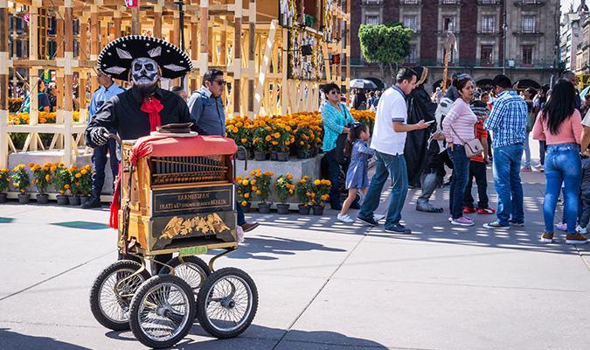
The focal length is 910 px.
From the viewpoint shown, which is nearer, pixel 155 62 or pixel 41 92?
pixel 155 62

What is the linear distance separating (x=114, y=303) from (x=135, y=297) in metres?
0.59

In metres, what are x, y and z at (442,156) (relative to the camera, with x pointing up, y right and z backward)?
(0.26, 2.02, -12.45)

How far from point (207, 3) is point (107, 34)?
6.75 m

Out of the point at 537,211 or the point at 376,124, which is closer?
the point at 376,124

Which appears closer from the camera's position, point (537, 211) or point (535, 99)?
point (537, 211)

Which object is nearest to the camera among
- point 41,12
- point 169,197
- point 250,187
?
point 169,197

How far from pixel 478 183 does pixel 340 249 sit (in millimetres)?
3602

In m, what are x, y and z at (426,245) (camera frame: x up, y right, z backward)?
(-0.73, 1.38, -9.47)

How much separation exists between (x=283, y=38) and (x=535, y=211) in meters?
6.87

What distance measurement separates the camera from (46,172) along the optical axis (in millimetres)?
12094

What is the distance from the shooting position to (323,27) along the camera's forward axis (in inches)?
809

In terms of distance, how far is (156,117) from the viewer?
6191mm

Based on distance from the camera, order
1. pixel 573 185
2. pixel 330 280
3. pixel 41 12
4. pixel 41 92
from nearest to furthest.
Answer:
pixel 330 280
pixel 573 185
pixel 41 12
pixel 41 92

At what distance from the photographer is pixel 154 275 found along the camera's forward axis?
6.07 metres

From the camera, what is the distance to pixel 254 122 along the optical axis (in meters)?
12.3

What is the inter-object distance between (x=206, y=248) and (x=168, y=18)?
13391mm

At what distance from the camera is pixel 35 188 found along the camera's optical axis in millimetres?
12352

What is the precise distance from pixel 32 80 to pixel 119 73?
29.1ft

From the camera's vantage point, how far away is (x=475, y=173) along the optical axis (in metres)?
12.0

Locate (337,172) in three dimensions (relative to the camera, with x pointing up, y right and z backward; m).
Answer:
(0.03, 0.58, -12.30)

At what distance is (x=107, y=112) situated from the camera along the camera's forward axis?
6.14 meters

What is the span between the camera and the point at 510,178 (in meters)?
10.8
